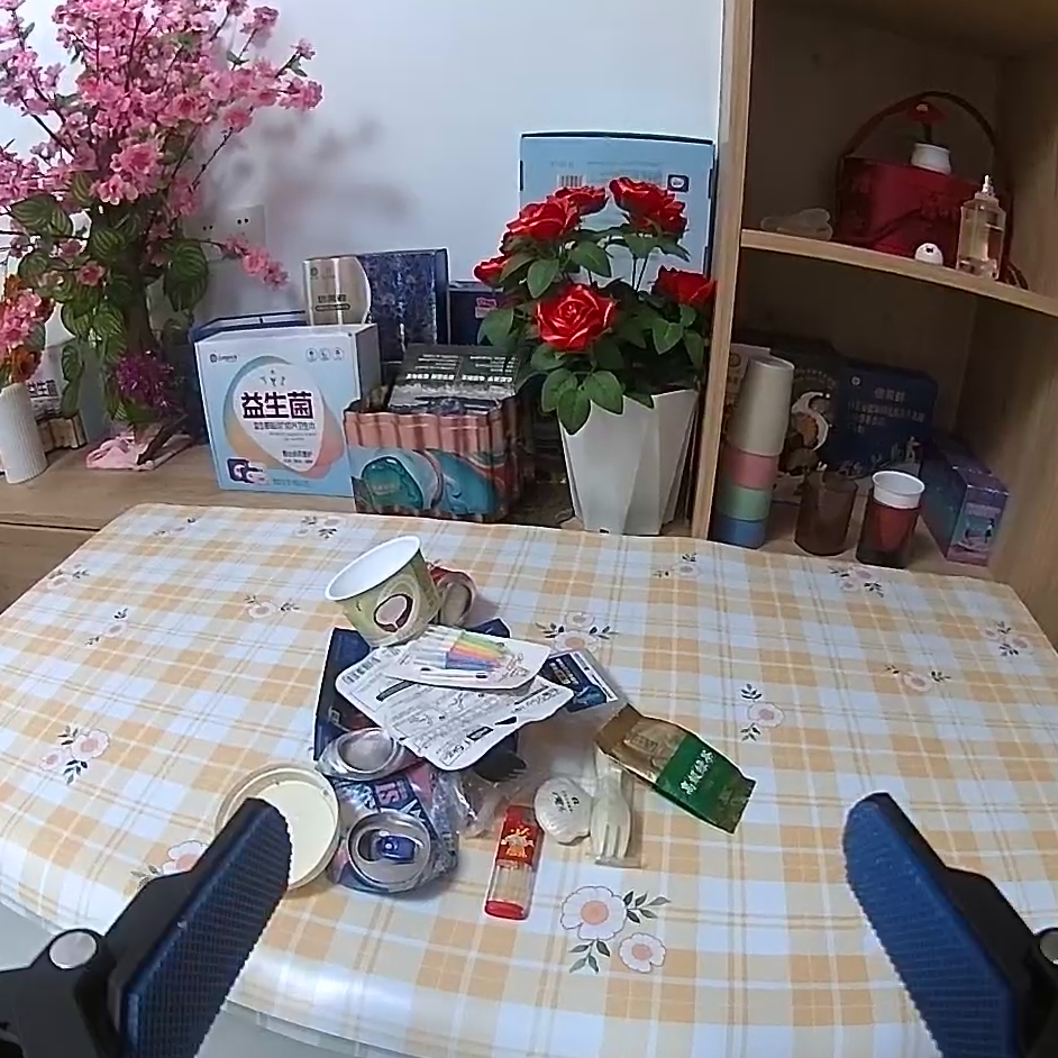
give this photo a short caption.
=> a heap of litter on a checked tablecloth, with flowers and boxes behind.
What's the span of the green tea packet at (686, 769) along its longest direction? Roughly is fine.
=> around 12 centimeters
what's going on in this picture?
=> a gripper with blue pads is in front of a table with a checked cloth and a small pile of trash on it, with flowers, boxes and a wooden shelf behind.
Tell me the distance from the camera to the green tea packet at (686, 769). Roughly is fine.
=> around 46 centimeters
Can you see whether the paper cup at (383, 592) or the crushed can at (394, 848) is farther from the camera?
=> the paper cup
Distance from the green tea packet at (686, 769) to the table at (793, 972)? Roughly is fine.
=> around 16 centimeters
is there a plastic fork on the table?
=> yes, a pale one
